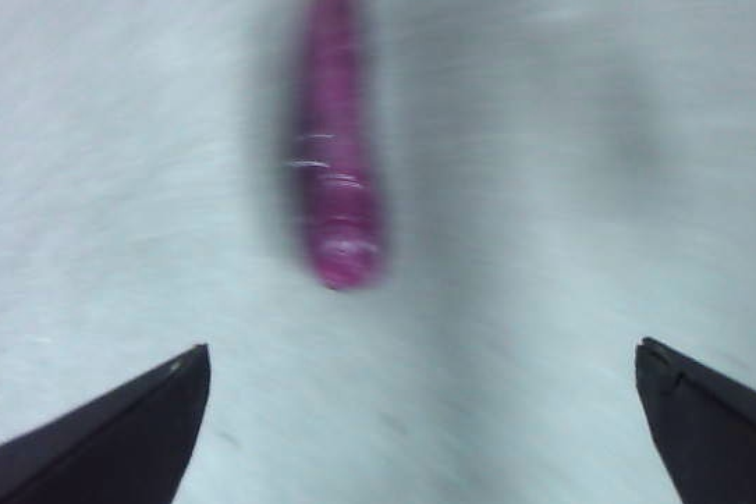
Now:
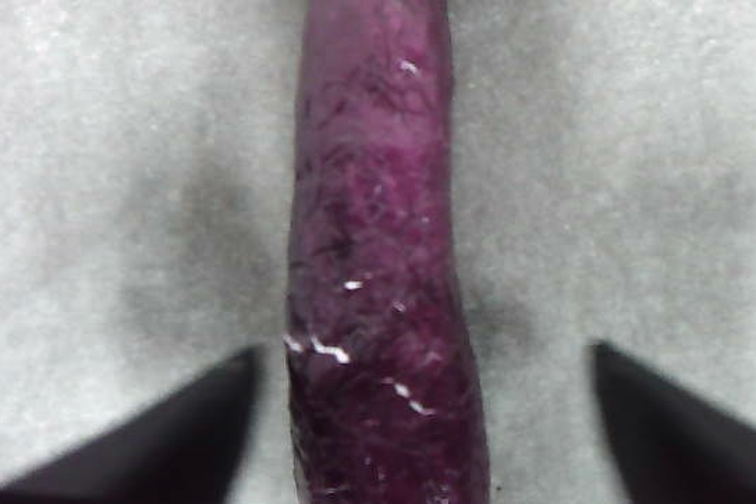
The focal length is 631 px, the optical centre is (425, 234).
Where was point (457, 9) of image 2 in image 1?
[366, 38]
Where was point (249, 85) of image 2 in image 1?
[261, 77]
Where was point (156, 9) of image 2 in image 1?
[214, 41]
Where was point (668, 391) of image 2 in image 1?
on the gripper
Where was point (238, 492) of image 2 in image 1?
[252, 279]
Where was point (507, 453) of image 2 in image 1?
[390, 254]
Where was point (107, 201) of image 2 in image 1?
[187, 136]
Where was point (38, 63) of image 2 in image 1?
[152, 69]
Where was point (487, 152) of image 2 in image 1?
[381, 107]
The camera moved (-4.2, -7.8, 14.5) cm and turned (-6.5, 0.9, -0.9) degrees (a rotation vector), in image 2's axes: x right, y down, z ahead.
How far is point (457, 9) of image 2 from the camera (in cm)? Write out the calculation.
Match in image 1: (366, 38)
Lens distortion: small
With the camera's turn undone = (366, 38) rotated by (6.5, -0.9, 0.9) degrees = (357, -45)
Shift in x = 357 − 457 = -100 px
Pixels from centre = 357 − 425 = -68 px
Depth = (focal length × move right − pixels from centre × move ahead) ÷ shift = (631 × (-4.2) − (-68) × 14.5) ÷ (-100) = (-2650.2 − (-986)) ÷ (-100) = -1664.2 ÷ (-100) = 16.6 cm
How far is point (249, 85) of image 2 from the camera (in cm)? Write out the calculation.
Match in image 1: (261, 77)
Lens distortion: small
With the camera's turn undone = (261, 77) rotated by (6.5, -0.9, 0.9) degrees = (247, -5)
Shift in y = -5 − 85 = -90 px
Pixels from centre = -5 − 234 = -239 px
Depth = (focal length × move down − pixels from centre × move ahead) ÷ shift = (631 × (-7.8) − (-239) × 14.5) ÷ (-90) = (-4921.8 − (-3465.5)) ÷ (-90) = -1456.3 ÷ (-90) = 16.2 cm
